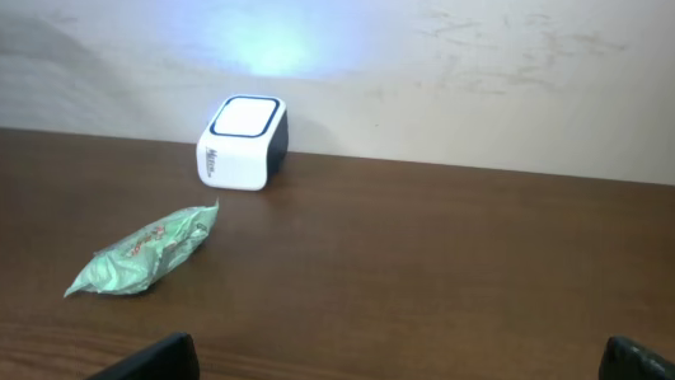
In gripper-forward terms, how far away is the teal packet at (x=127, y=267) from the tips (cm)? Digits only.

20.1

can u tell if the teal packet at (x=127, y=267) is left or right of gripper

left

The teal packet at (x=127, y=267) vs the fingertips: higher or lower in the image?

higher

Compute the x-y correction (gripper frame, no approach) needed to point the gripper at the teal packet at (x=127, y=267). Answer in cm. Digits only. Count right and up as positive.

(-21.5, -10.9)

